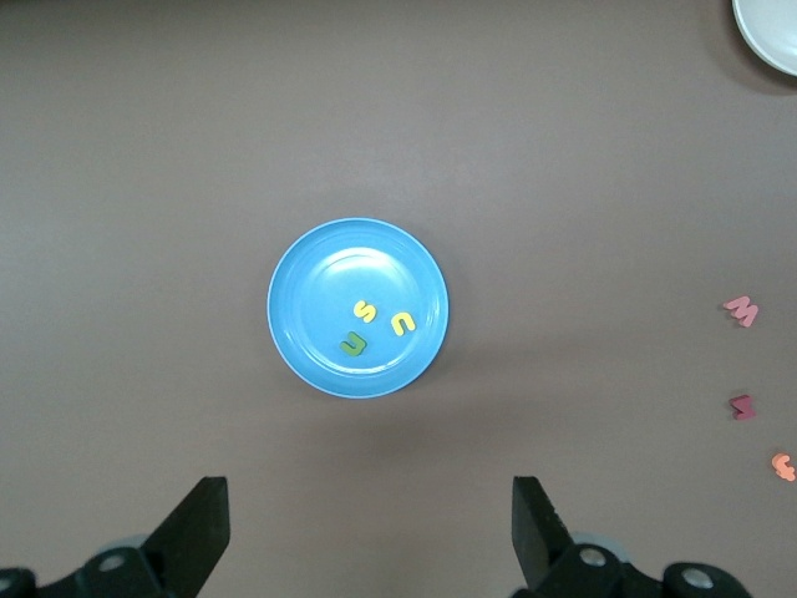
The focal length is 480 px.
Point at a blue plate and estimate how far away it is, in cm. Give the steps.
Location: (358, 295)
Edge pixels: (267, 308), (447, 308)
Apparent size = 447 - 267 = 180 px
Physical size ≈ 19.8 cm
Distance from the camera = focal length · physical size / apparent size = 480 · 19.8 / 180 = 52.8 cm
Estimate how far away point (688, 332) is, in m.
0.539
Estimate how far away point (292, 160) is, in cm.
53.9
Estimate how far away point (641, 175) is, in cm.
52.6
